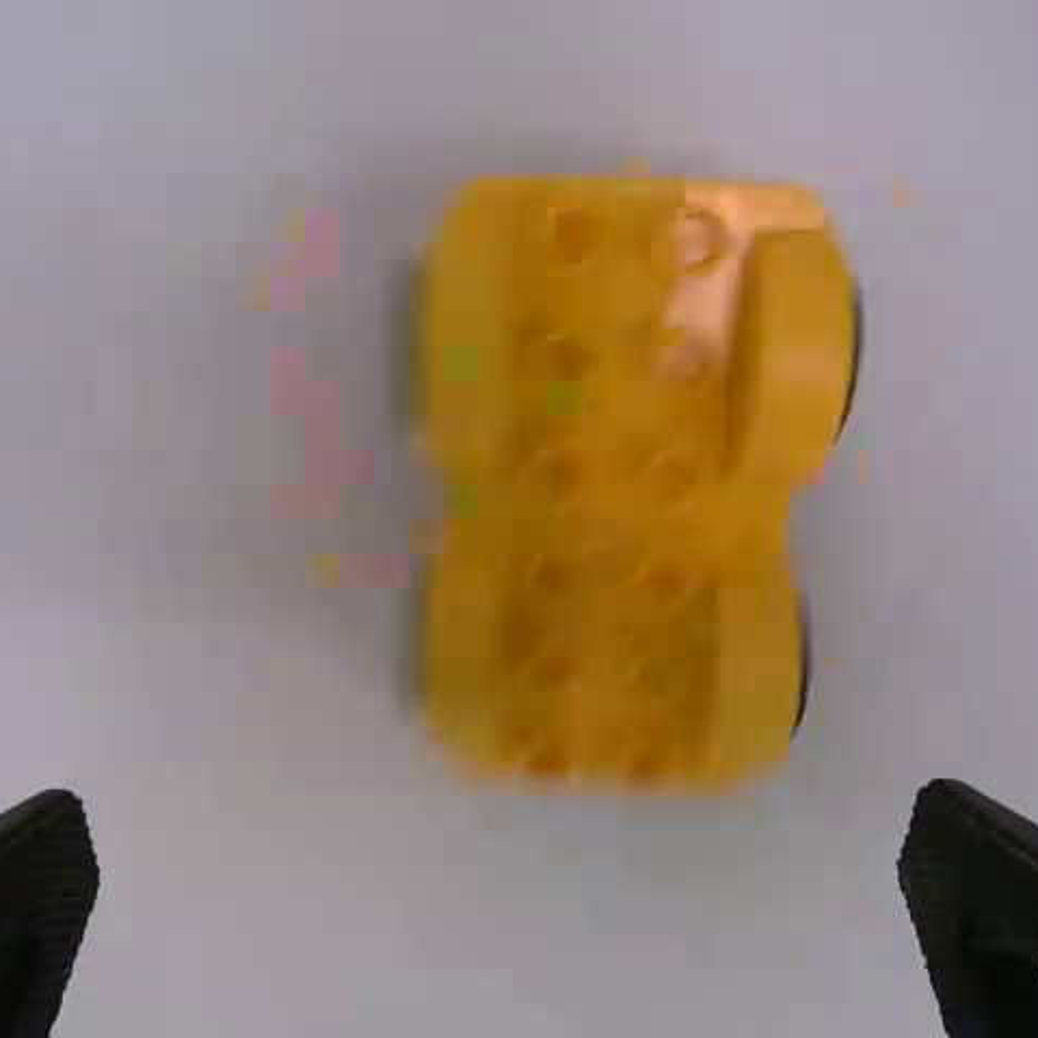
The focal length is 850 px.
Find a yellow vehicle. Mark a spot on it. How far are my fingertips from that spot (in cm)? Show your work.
Where the fingertips would meet: pixel (500, 833), depth ≈ 9.5 cm
Yellow vehicle: pixel (608, 498), depth ≈ 11.7 cm
Ahead = object depth - fingertip depth = 11.7 - 9.5 = 2.2 cm
Right of the fingertips ≈ 1.5 cm
Down from the fingertips ≈ -3.8 cm
Distance = √(ahead² + right² + down²) = √(2.2² + 1.5² + (-3.8)²) = 4.6 cm
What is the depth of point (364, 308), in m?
0.134
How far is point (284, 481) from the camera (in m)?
0.145
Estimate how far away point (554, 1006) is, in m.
0.181
